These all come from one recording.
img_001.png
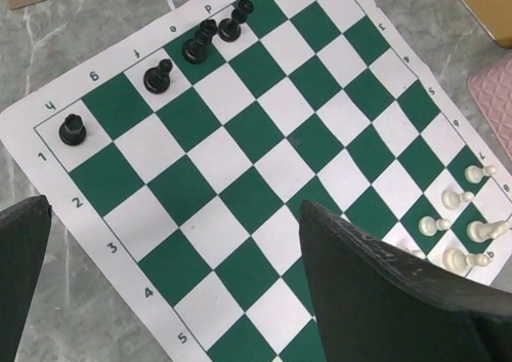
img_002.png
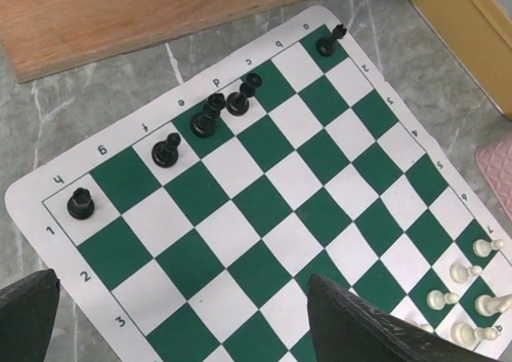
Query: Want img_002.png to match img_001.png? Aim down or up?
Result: down
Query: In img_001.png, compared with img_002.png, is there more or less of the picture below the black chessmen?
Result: more
